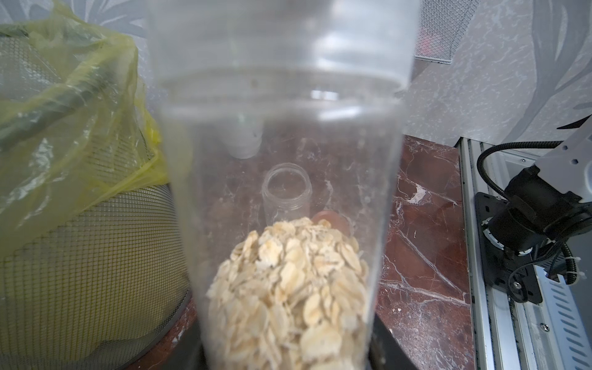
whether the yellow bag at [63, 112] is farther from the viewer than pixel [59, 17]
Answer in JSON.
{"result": false}
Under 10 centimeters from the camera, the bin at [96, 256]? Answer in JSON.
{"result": false}
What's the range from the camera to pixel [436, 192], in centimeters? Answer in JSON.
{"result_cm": 46.0}
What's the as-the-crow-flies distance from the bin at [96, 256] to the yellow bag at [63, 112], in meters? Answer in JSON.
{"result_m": 0.106}
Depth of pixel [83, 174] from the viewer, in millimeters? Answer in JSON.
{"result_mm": 121}
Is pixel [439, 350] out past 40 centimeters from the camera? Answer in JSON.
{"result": false}
